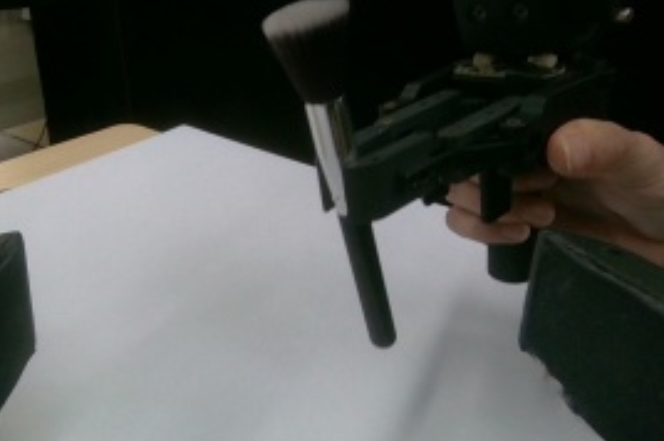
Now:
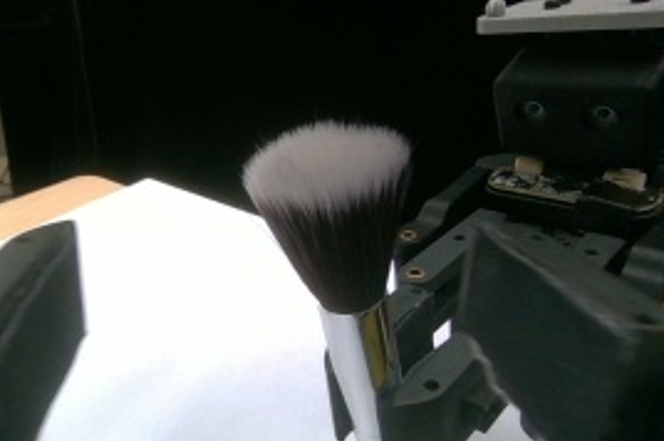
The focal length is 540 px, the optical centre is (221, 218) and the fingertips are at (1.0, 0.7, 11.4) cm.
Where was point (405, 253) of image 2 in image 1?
[385, 113]
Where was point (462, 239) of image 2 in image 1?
[425, 104]
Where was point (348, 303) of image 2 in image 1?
[320, 94]
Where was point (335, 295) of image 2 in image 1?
[312, 89]
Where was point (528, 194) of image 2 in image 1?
[477, 76]
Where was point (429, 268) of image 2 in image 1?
[397, 118]
